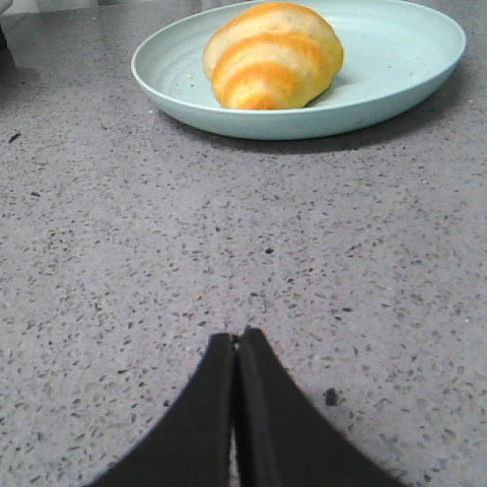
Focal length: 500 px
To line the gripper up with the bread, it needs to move 0.7 inches right.
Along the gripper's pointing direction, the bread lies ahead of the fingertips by 7.1 inches.
